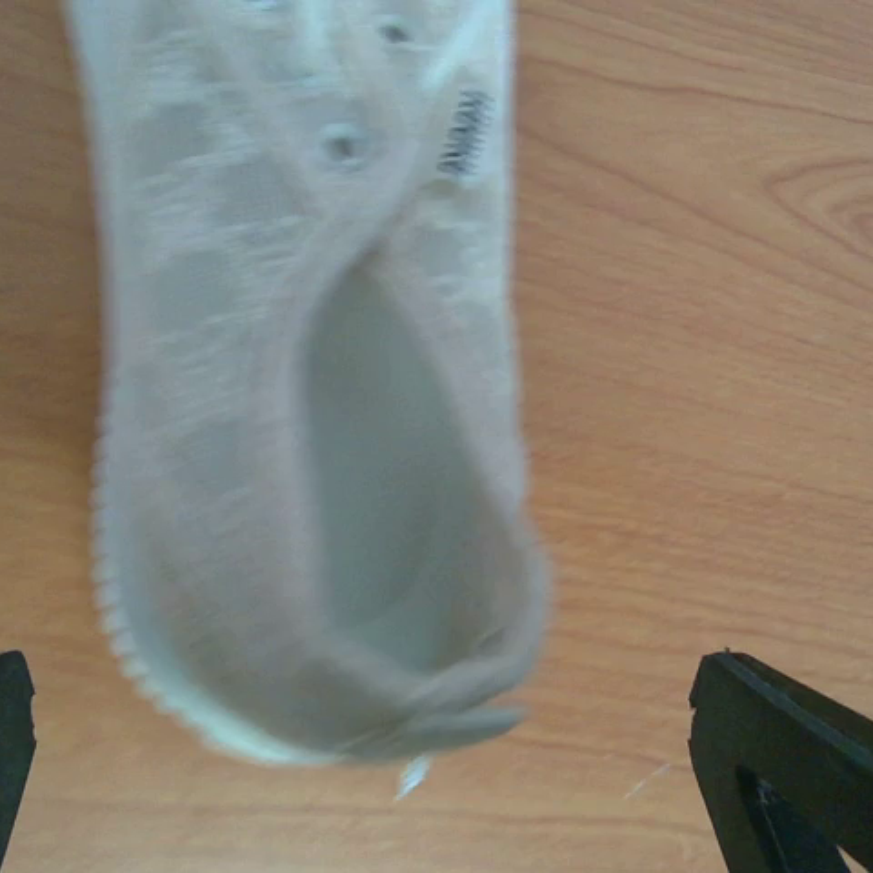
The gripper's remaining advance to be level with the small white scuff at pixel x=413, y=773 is 48 mm.
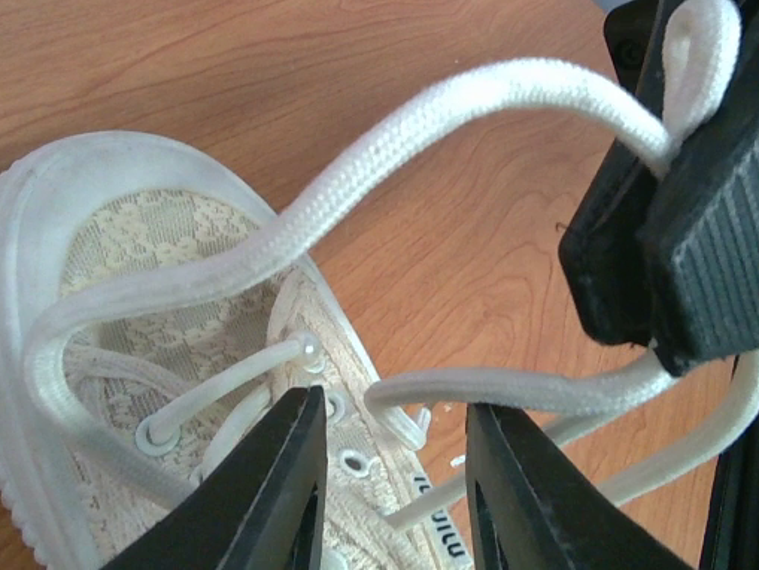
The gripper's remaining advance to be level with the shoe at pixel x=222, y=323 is 66 mm.
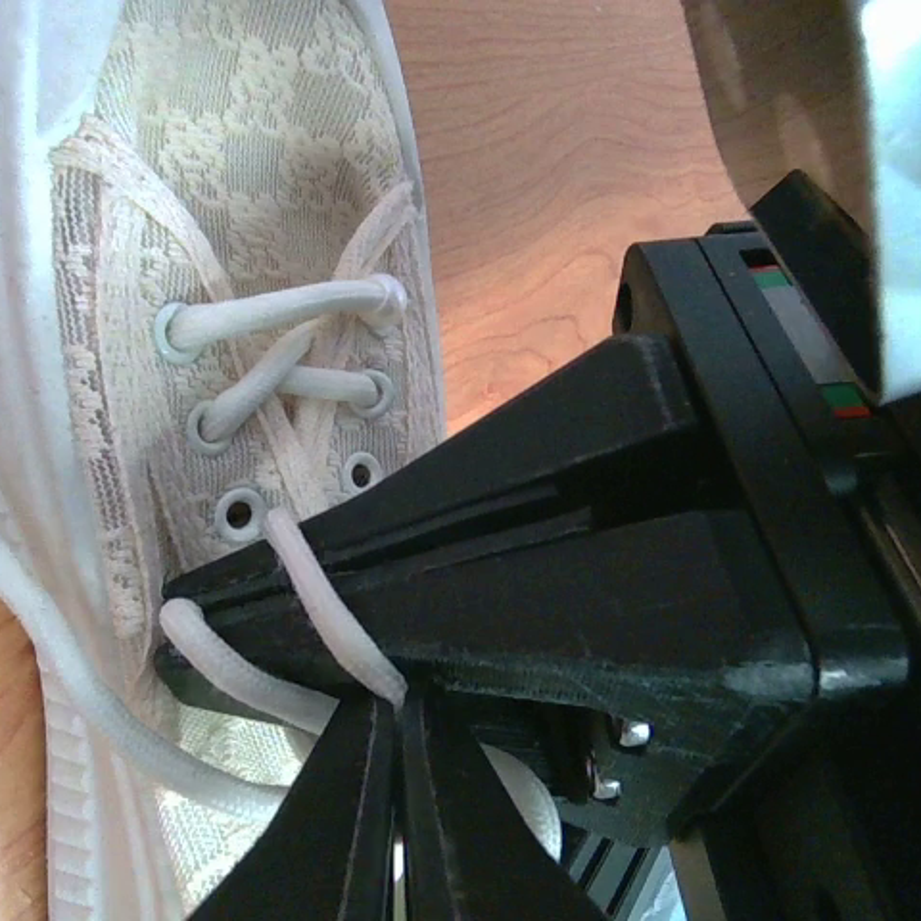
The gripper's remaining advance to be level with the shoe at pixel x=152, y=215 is 37 mm.
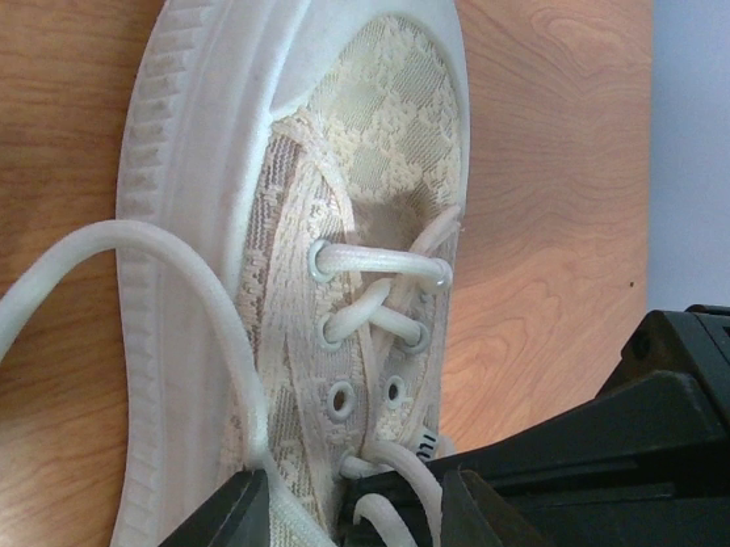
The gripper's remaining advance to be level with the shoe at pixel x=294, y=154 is 32 mm.
